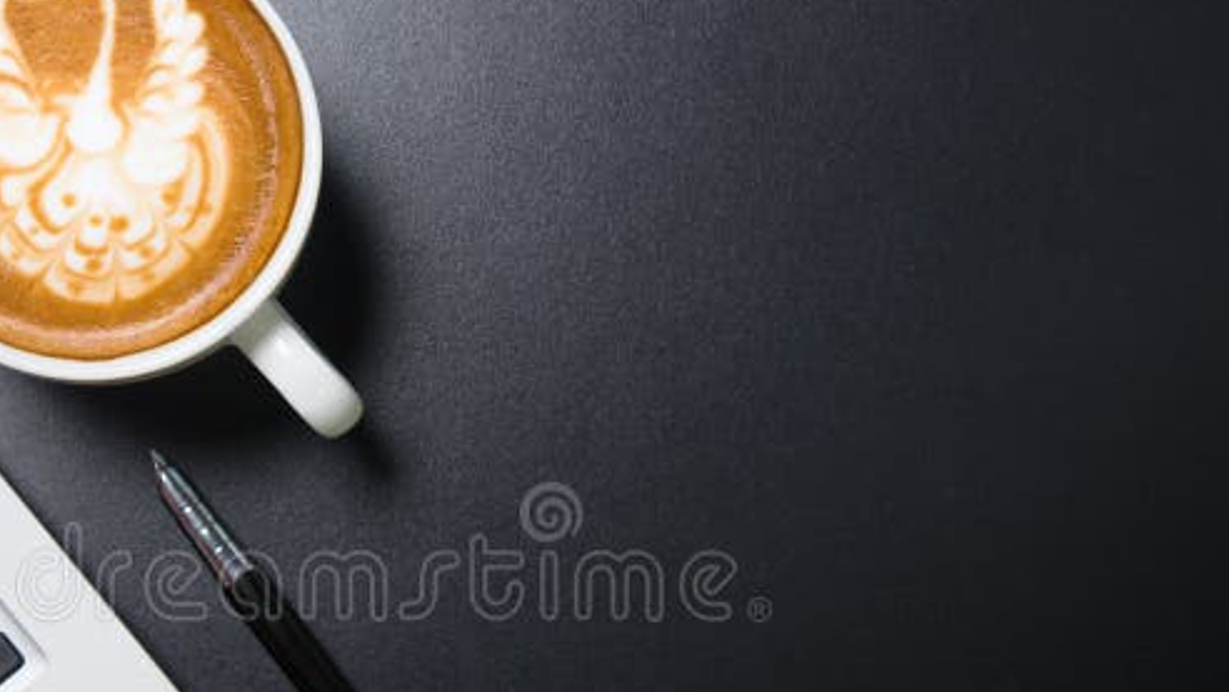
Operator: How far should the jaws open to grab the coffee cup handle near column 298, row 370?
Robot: 12 millimeters
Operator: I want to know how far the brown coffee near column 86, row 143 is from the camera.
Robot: 395 millimeters
